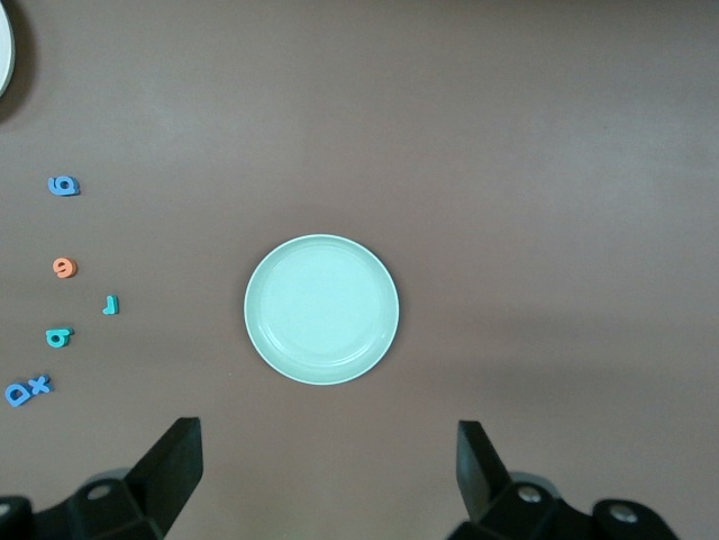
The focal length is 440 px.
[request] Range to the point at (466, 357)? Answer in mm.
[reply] 592 mm
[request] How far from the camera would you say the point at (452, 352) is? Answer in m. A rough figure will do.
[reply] 0.59 m
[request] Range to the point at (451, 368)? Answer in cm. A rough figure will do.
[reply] 59 cm
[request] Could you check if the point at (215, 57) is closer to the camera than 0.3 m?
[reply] no
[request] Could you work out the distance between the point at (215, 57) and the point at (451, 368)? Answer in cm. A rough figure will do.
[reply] 50 cm
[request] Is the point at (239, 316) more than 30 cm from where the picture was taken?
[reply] yes
